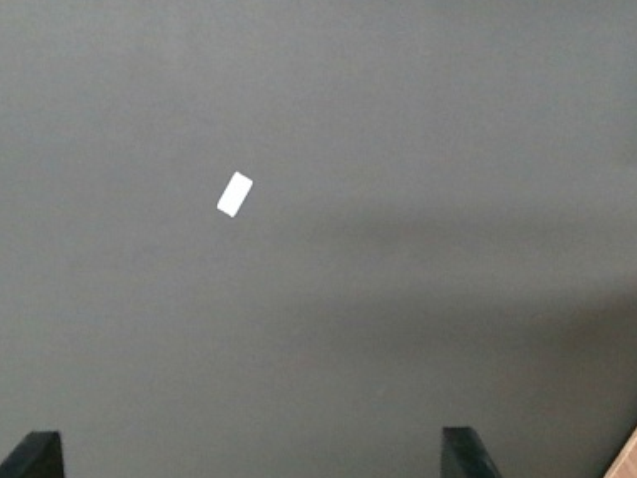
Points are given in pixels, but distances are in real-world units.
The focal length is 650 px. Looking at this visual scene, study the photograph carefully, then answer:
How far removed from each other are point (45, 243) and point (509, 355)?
1.425ft

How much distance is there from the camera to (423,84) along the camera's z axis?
53.6 cm

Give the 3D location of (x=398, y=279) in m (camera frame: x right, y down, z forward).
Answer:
(0.071, 0.036, 0.585)

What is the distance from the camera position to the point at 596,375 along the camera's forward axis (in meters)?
0.625

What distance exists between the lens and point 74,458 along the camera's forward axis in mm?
638

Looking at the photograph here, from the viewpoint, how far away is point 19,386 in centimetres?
60.4

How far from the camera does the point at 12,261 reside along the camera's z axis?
0.567 meters

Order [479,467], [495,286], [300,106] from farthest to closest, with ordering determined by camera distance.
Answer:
[495,286] > [300,106] > [479,467]

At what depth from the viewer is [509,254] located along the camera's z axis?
58.2 centimetres

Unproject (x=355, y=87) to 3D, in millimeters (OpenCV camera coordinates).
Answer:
(30, -125, 535)

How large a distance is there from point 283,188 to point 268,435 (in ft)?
0.805

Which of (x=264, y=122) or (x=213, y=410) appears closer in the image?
(x=264, y=122)

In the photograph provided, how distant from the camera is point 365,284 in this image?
58.6cm

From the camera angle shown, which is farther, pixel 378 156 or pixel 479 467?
pixel 378 156

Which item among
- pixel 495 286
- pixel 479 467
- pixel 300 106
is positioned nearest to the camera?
pixel 479 467

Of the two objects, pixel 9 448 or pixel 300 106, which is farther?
pixel 9 448

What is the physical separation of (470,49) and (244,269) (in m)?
0.267

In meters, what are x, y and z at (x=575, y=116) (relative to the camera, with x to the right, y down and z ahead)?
(0.215, -0.103, 0.546)

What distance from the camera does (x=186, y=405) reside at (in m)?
0.616

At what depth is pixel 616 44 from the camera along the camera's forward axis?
529 millimetres

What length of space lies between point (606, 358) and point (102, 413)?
0.480m

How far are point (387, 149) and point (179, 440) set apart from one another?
1.122 ft

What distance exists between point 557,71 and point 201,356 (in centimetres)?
39.8
